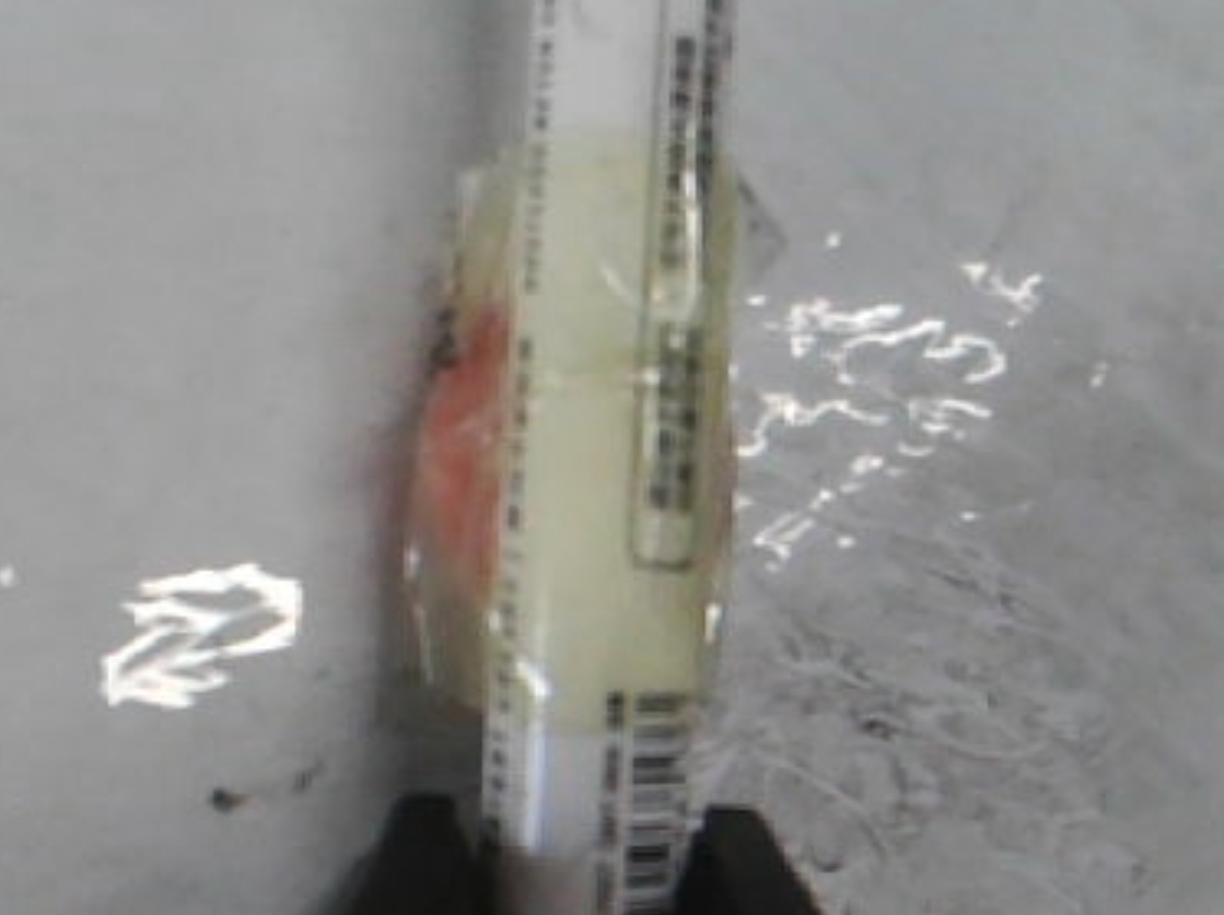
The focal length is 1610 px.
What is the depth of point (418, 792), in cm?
13.4
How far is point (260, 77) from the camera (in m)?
0.134
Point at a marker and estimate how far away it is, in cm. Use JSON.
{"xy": [621, 260], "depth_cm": 10.3}
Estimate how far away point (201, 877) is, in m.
0.125
